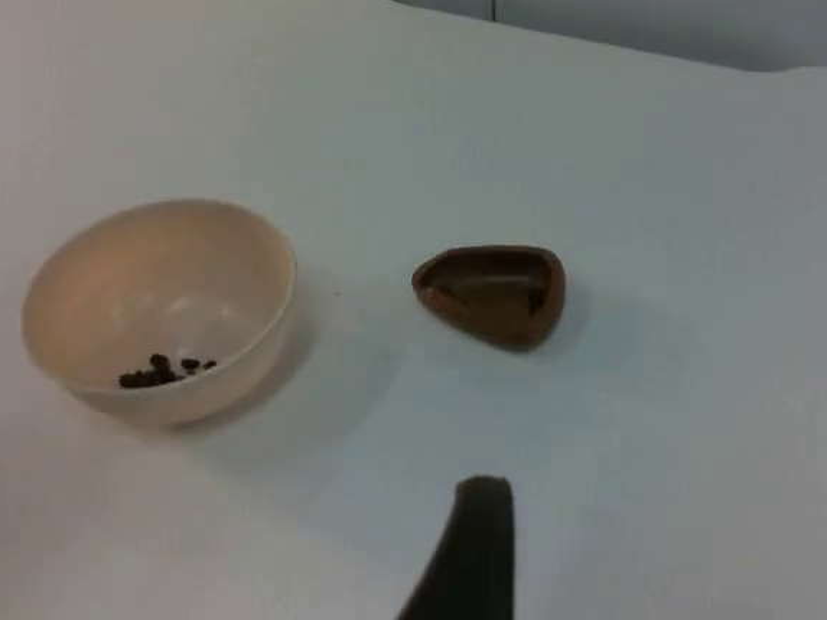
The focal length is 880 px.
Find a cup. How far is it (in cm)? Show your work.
Pixel: (491, 294)
Opposite edges: (417, 298), (565, 298)
Span in the image = 565 - 417 = 148 px
Real span: about 8.9 cm
Distance = focal length * real span / span in the image = 880 * 8.9 / 148 = 52.9 cm
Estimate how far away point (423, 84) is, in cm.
72.6
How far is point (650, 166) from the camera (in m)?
0.64
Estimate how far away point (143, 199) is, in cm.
63.5
